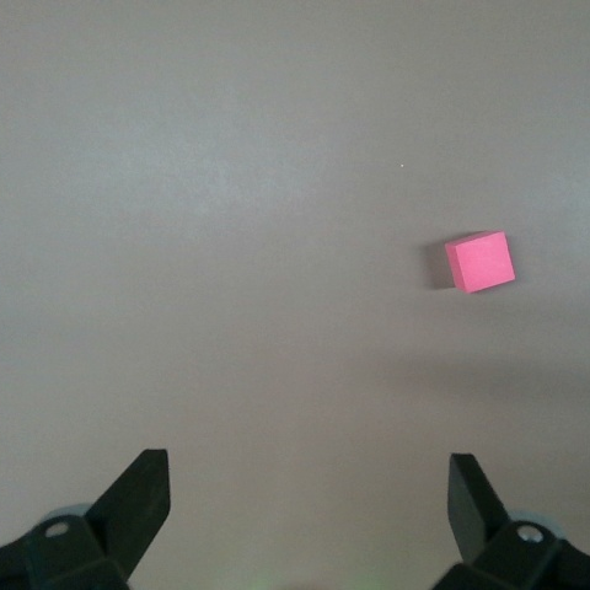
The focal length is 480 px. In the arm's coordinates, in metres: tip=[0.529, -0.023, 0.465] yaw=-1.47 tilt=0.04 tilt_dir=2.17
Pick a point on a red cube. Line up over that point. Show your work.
Red cube: pixel (482, 261)
Going straight down, the gripper lands at: (344, 308)
Gap right in the image: about 0.165 m
Gap up in the image: about 0.062 m
Image right, in the arm's axes = (cos(yaw), sin(yaw)) = (cos(-1.47), sin(-1.47)) = (0.101, -0.995)
Image up, in the arm's axes = (-sin(yaw), cos(yaw)) = (0.995, 0.101)
Move = gap right * image right + gap up * image up = 0.165 * (0.101, -0.995) + 0.062 * (0.995, 0.101) = (0.078, -0.158) m
Goal = tip + move = (0.529, -0.023) + (0.078, -0.158) = (0.607, -0.181) m
Length of the move = sqrt(0.078^2 + (-0.158)^2) = 0.176 m
Lined up before the move (within 0.02 m)? 0.176 >= 0.02, so no
